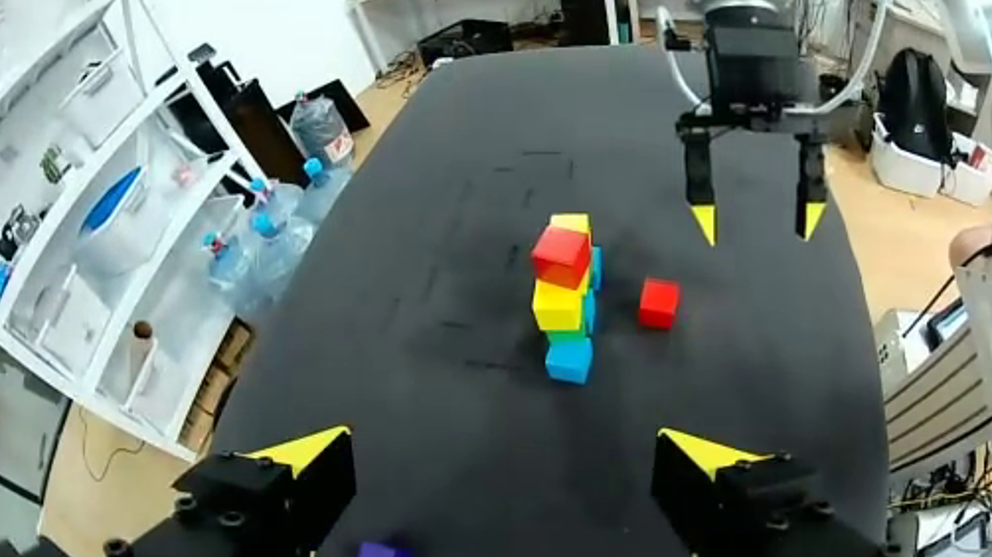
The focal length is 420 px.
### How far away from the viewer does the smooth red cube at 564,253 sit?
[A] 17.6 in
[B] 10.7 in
[B] 10.7 in

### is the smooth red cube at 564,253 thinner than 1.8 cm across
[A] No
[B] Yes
[A] No

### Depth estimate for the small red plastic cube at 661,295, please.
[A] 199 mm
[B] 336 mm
[B] 336 mm

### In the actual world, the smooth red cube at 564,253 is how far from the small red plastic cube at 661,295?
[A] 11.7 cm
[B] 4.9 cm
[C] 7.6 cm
[A] 11.7 cm

